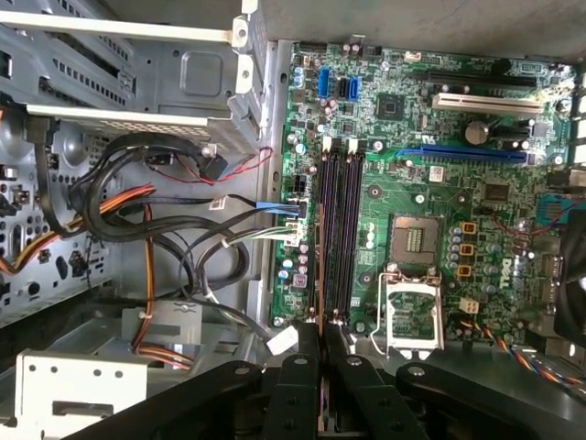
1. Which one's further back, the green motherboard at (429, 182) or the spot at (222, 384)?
I'd go with the green motherboard at (429, 182).
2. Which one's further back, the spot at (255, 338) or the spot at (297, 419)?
I'd go with the spot at (255, 338).
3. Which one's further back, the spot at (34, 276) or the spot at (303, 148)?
I'd go with the spot at (303, 148).
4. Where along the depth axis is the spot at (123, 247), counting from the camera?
About 31.5 cm from the camera.
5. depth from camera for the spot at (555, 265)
That's 30.5 cm.
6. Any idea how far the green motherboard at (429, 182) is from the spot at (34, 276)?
They're about 30.1 cm apart.
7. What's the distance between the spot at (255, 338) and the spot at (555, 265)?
About 26.1 cm.
